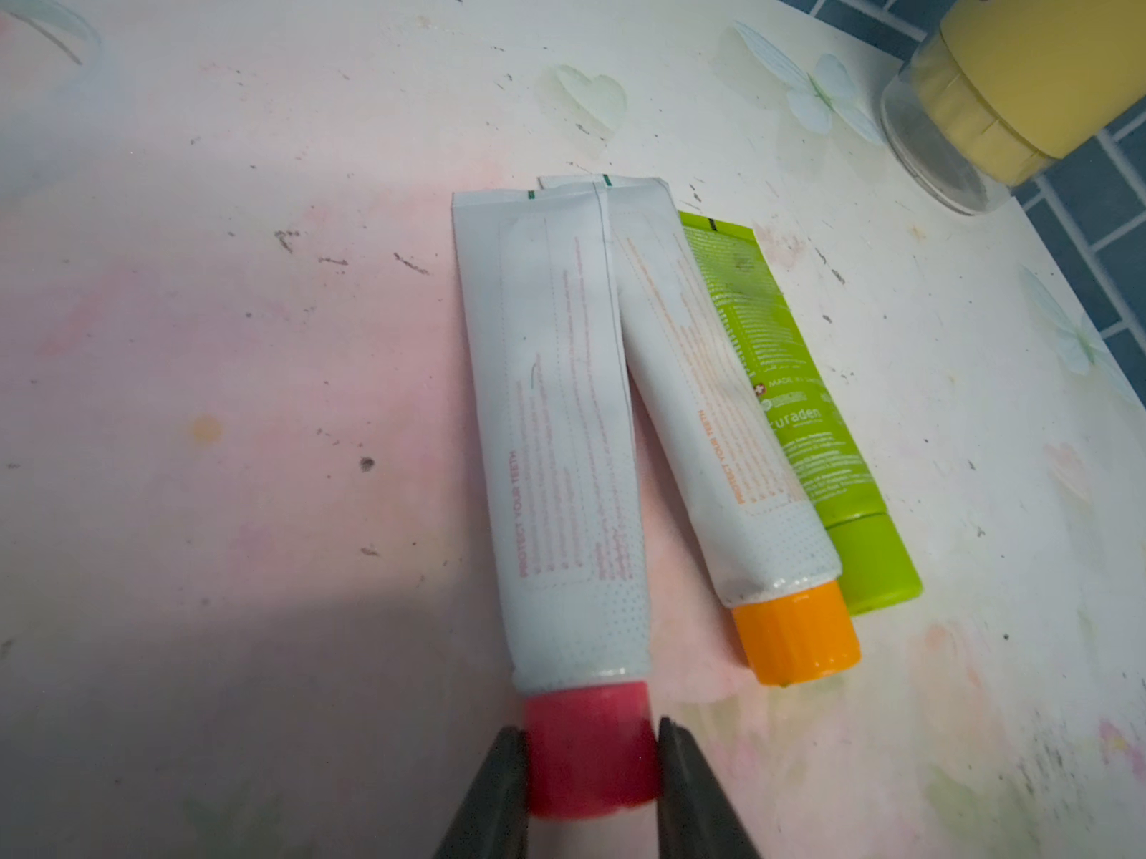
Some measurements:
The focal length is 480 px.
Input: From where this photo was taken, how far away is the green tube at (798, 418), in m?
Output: 0.151 m.
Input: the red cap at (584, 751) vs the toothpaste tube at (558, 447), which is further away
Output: The toothpaste tube.
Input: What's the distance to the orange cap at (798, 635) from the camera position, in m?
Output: 0.116 m.
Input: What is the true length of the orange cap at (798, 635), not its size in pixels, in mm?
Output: 27 mm.
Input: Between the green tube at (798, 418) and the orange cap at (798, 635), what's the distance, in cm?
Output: 6.3 cm.
